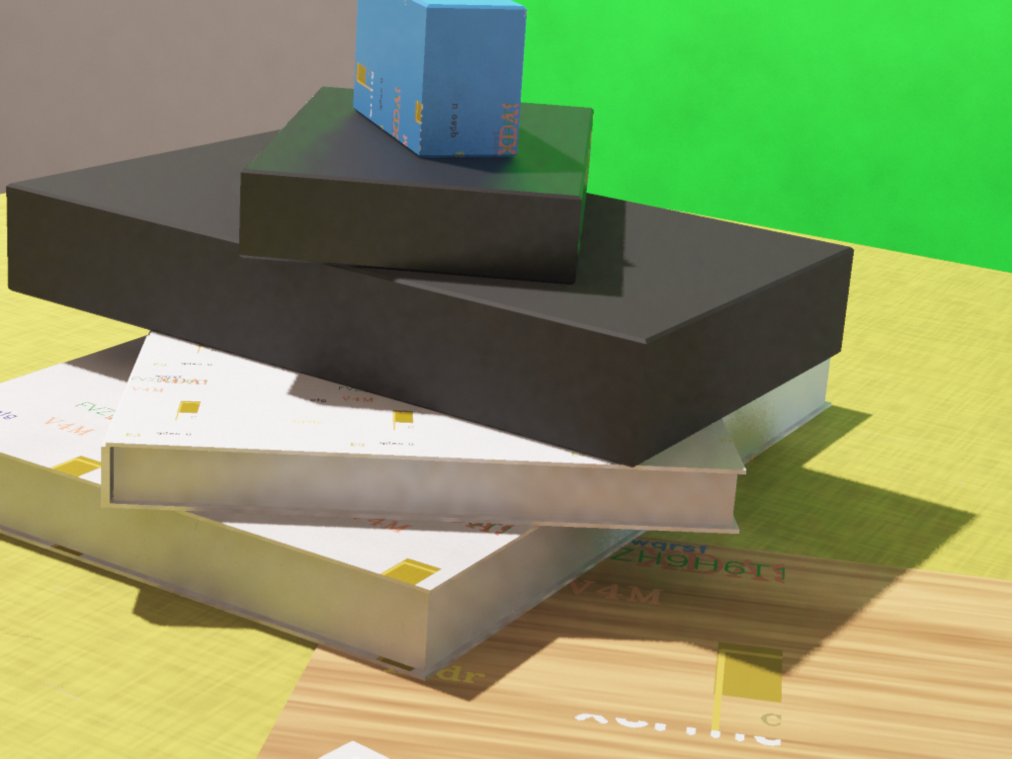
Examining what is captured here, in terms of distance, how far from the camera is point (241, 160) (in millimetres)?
567

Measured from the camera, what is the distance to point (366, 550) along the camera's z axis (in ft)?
1.37

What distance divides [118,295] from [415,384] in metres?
0.10

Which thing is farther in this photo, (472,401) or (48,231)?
(48,231)

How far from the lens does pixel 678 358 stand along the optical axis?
1.436 feet

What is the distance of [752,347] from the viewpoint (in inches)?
18.61

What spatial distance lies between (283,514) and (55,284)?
12.5 centimetres

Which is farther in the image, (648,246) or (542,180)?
(648,246)

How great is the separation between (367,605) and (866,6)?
616 mm

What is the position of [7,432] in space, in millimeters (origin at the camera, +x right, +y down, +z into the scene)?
(-123, 13, 471)

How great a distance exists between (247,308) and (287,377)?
2.1cm

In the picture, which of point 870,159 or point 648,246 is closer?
point 648,246

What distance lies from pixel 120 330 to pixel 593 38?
18.15 inches

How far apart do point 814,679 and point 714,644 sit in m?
0.03

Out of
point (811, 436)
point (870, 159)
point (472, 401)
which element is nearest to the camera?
point (472, 401)

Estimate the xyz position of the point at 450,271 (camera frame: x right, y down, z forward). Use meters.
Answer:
(-0.013, -0.026, 0.461)

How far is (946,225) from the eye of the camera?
952 mm

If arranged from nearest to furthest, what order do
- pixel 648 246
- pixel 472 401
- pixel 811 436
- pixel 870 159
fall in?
pixel 472 401 < pixel 648 246 < pixel 811 436 < pixel 870 159

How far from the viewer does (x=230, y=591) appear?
433mm

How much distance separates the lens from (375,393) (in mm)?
468

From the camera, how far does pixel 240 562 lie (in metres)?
0.43

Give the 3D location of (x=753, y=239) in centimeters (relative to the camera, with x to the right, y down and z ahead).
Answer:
(6.7, -3.8, 51.6)

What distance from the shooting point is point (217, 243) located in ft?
1.59
